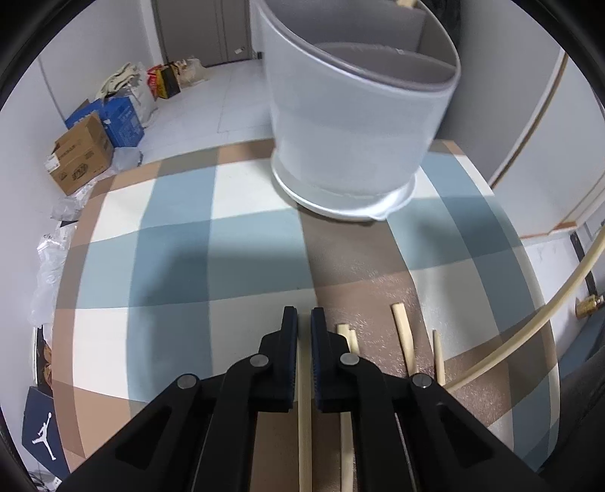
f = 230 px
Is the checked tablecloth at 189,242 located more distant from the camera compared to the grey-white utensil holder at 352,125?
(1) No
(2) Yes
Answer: (2) Yes
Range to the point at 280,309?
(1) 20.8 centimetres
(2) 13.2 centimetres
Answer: (2) 13.2 centimetres
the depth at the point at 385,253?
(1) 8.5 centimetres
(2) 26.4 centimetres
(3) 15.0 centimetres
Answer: (3) 15.0 centimetres
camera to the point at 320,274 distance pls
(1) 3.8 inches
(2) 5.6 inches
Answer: (2) 5.6 inches
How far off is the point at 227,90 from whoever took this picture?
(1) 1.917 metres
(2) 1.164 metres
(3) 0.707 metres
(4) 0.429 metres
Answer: (2) 1.164 metres
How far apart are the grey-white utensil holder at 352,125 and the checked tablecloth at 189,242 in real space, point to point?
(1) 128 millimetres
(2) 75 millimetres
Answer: (1) 128 millimetres
